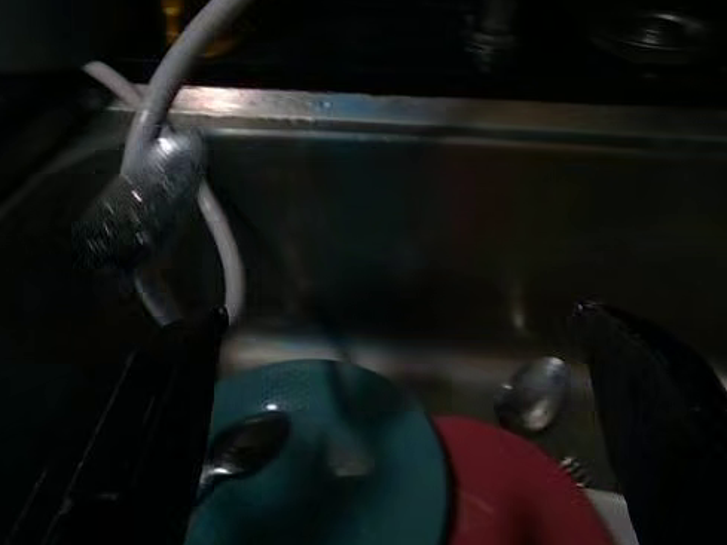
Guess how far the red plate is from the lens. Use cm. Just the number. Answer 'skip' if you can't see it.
33.5
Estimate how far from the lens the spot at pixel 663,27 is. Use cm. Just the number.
38.0
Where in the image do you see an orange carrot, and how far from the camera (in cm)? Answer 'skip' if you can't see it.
skip
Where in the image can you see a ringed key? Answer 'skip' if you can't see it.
skip
